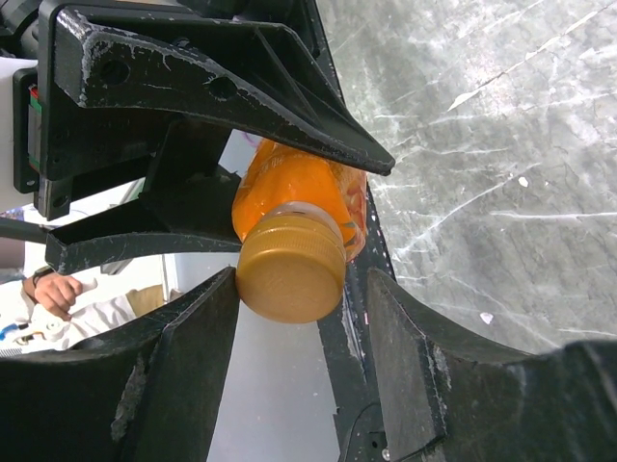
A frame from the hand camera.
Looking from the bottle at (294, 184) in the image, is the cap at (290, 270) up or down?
down
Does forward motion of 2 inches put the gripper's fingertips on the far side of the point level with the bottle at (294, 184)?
yes
